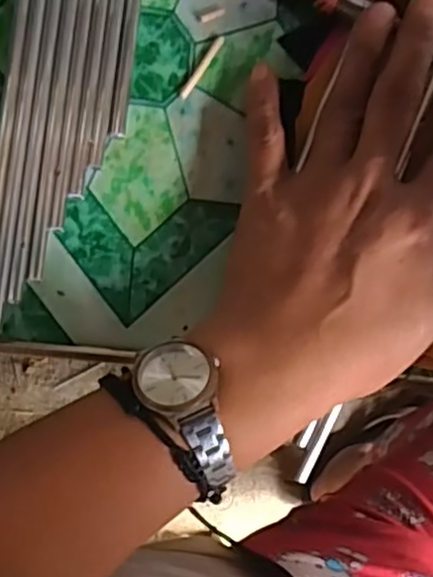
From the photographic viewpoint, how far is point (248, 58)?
1.071 ft

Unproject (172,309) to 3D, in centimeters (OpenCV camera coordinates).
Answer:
(-2.0, 1.0, 30.4)

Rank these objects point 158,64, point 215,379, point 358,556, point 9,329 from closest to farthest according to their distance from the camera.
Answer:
point 215,379, point 9,329, point 158,64, point 358,556

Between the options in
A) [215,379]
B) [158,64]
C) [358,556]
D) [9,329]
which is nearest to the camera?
[215,379]

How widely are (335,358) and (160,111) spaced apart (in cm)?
13.5

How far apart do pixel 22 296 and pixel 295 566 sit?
281 millimetres

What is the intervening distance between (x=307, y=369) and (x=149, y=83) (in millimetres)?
145

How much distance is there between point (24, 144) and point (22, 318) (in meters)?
0.073

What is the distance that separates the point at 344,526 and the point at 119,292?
27.4 centimetres

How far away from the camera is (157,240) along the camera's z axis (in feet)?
1.009

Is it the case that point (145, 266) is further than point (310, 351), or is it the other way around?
point (145, 266)

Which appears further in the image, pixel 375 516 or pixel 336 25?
pixel 375 516

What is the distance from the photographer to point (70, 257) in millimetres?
298

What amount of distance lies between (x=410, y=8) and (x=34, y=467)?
243mm

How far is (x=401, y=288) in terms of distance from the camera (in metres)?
0.277

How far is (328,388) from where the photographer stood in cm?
26.8

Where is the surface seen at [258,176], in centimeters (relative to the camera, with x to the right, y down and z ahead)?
(1.6, -4.5, 30.0)

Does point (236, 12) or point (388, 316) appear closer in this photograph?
point (388, 316)

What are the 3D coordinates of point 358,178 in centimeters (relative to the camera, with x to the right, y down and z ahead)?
(5.5, -4.2, 28.8)

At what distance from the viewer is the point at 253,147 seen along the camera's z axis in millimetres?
305

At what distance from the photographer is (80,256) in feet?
0.981

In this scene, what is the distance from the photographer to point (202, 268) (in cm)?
30.9

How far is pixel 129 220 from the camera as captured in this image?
0.306 meters
